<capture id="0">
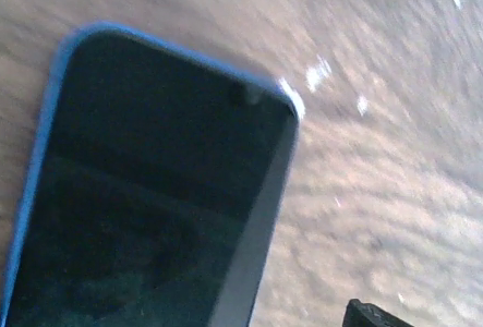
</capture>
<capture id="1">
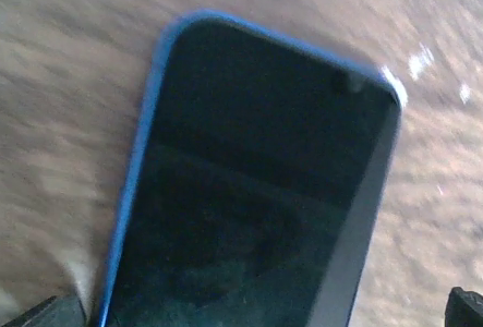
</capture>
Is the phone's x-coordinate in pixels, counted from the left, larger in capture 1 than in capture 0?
Yes
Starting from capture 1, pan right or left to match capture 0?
Right
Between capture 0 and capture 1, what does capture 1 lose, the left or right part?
Right
